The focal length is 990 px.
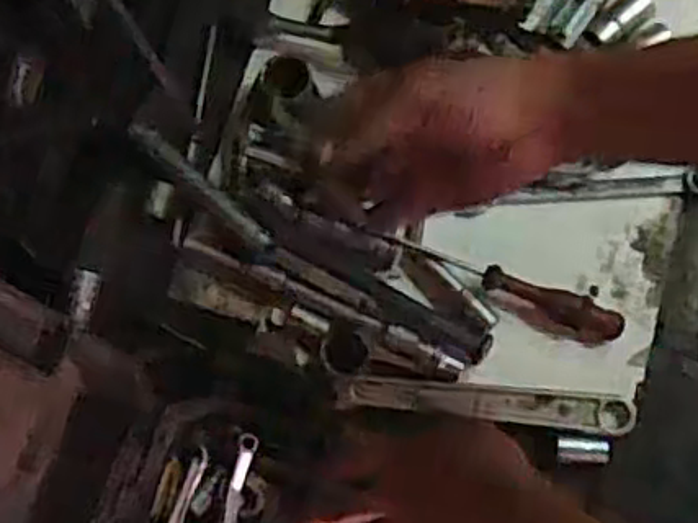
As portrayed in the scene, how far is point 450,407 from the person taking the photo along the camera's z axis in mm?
719

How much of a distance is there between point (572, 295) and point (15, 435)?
408 mm

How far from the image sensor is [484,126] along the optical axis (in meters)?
0.484

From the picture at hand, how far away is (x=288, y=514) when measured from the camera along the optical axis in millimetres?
689

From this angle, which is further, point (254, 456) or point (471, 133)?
point (254, 456)

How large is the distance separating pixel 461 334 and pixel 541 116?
28.4 centimetres

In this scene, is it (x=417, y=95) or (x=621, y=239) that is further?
(x=621, y=239)

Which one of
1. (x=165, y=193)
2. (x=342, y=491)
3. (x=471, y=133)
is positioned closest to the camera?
(x=471, y=133)

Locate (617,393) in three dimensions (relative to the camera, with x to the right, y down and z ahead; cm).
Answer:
(19.7, 9.7, 72.4)

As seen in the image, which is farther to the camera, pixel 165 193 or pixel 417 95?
pixel 165 193

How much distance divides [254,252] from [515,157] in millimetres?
291

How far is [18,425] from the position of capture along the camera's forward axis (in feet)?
2.089

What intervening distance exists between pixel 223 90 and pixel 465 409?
0.311 metres

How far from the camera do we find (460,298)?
736mm

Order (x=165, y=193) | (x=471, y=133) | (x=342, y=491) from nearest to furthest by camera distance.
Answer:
(x=471, y=133) → (x=342, y=491) → (x=165, y=193)

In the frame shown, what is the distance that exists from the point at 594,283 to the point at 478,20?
0.227m

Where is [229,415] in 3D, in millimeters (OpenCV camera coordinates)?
(-85, 110, 703)

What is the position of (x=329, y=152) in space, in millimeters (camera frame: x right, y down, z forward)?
(-10, -54, 492)

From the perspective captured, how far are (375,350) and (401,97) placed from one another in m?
0.280

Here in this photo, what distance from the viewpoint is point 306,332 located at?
28.79 inches

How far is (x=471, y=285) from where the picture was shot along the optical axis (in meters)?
0.739

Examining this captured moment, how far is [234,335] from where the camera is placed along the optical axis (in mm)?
736

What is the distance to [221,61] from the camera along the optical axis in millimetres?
782
